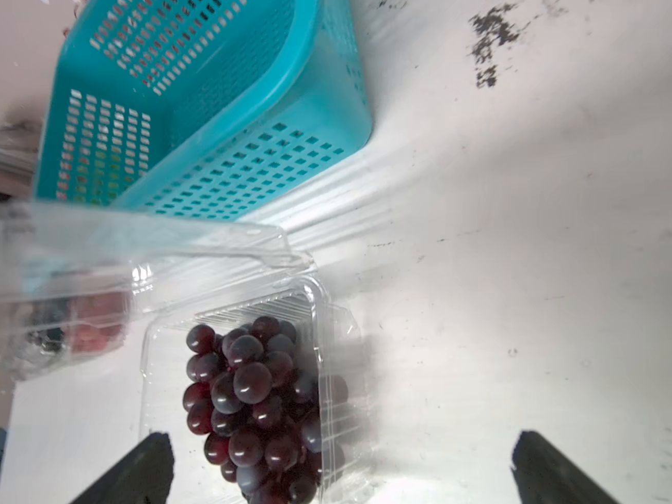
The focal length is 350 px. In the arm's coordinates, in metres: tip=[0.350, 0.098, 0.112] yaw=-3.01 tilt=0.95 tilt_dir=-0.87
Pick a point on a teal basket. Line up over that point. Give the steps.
Teal basket: at (209, 97)
Where the gripper would land: (466, 413)
Offset right in the image ≈ -0.243 m
Offset up in the image ≈ 0.278 m
Image right, in the arm's axes = (cos(yaw), sin(yaw)) = (cos(-3.01), sin(-3.01)) = (-0.991, -0.131)
Image up, in the arm's axes = (-sin(yaw), cos(yaw)) = (0.131, -0.991)
Move = offset right × image right + offset up × image up = -0.243 × (-0.991, -0.131) + 0.278 × (0.131, -0.991) = (0.277, -0.244) m
Goal = tip + move = (0.350, 0.098) + (0.277, -0.244) = (0.627, -0.146) m
Distance to move = √(0.277² + (-0.244)²) = 0.369 m
Lined up before the move (within 0.02 m)? 0.369 ≥ 0.02, so no
